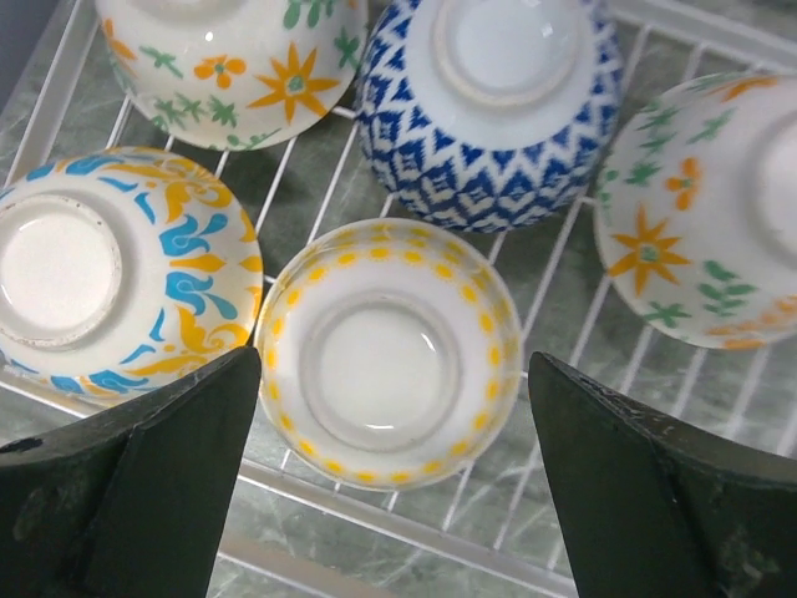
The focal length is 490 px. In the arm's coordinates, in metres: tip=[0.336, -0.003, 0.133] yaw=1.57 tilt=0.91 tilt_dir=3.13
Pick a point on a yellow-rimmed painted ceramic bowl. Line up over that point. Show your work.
Yellow-rimmed painted ceramic bowl: pixel (389, 330)
Going straight down, the gripper lands at: (400, 359)
Error right in the picture ≈ -0.004 m
Error up in the picture ≈ 0.009 m
Picture right, in the arm's axes = (cos(yaw), sin(yaw)) = (cos(1.57), sin(1.57)) = (0.001, 1.000)
Picture up, in the arm's axes = (-sin(yaw), cos(yaw)) = (-1.000, 0.001)
Move = error right × picture right + error up × picture up = -0.004 × (0.001, 1.000) + 0.009 × (-1.000, 0.001) = (-0.009, -0.004) m
Goal = tip + move = (0.336, -0.003) + (-0.009, -0.004) = (0.327, -0.007) m
Distance to move = √((-0.009)² + (-0.004)²) = 0.010 m
Lined up already (within 0.02 m)? 0.010 < 0.02, so yes
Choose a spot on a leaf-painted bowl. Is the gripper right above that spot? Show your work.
Leaf-painted bowl: pixel (131, 262)
Going straight down, the gripper lands at: (400, 359)
Error right in the picture ≈ -0.097 m
Error up in the picture ≈ 0.034 m
Picture right, in the arm's axes = (cos(yaw), sin(yaw)) = (cos(1.57), sin(1.57)) = (0.001, 1.000)
Picture up, in the arm's axes = (-sin(yaw), cos(yaw)) = (-1.000, 0.001)
Move = error right × picture right + error up × picture up = -0.097 × (0.001, 1.000) + 0.034 × (-1.000, 0.001) = (-0.034, -0.097) m
Goal = tip + move = (0.336, -0.003) + (-0.034, -0.097) = (0.302, -0.100) m
Distance to move = √((-0.034)² + (-0.097)²) = 0.103 m
Lined up (within 0.02 m)? 0.103 ≥ 0.02, so no
